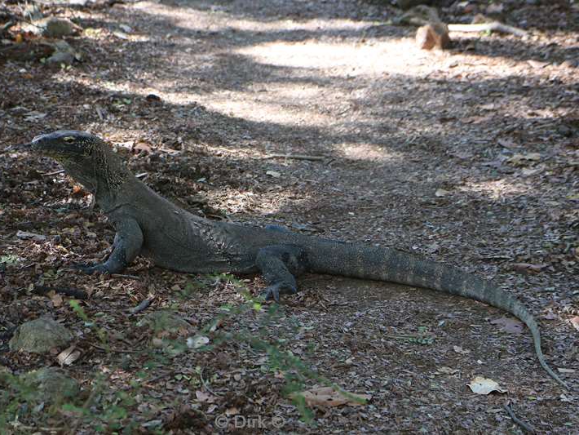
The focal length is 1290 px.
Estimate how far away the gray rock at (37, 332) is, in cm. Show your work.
Opposite edges: (10, 340), (72, 339)
Real size ≈ 33.6 cm
Size in the image = √((72 - 10)² + (340 - 339)²) = 62 px
Depth = focal length · real size / size in the image = 1290 · 33.6 / 62 = 699.1 cm
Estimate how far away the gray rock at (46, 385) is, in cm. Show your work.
Opposite edges: (24, 383), (79, 383)
Real size ≈ 25.6 cm
Size in the image = 79 - 24 = 55 px
Depth = focal length · real size / size in the image = 1290 · 25.6 / 55 = 600.4 cm
